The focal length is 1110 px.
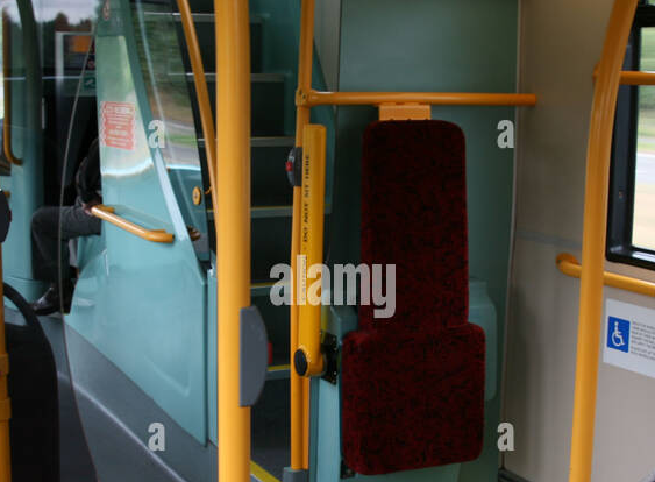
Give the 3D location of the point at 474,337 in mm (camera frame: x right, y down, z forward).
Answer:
(603, 397, 4550)

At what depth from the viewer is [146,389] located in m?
5.30

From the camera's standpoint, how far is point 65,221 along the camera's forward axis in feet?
7.13

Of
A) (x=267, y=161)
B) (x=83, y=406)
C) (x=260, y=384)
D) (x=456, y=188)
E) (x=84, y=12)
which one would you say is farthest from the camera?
(x=267, y=161)

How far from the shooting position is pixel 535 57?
4995 mm

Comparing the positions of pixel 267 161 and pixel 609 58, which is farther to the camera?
pixel 267 161

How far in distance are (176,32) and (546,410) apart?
93.4 inches

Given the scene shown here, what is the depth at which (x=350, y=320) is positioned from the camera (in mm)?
4496

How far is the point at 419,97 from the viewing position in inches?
174

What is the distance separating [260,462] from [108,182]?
8.15ft

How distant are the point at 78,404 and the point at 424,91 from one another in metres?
2.74

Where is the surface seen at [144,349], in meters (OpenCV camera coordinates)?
(-0.89, 0.53, 5.42)

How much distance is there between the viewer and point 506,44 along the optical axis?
493 centimetres

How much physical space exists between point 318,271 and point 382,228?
300 millimetres

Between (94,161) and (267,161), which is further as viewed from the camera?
(267,161)

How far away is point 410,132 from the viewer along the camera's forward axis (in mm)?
4359

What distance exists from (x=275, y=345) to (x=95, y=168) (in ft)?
12.0

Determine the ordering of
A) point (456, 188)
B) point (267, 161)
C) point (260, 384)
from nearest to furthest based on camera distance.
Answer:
point (260, 384)
point (456, 188)
point (267, 161)

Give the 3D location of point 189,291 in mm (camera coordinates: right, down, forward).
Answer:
(-647, 240, 5198)

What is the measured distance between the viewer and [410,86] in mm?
4597

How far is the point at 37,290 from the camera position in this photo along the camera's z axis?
221 centimetres

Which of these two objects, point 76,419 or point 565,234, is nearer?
point 76,419

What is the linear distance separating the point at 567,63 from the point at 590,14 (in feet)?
0.74
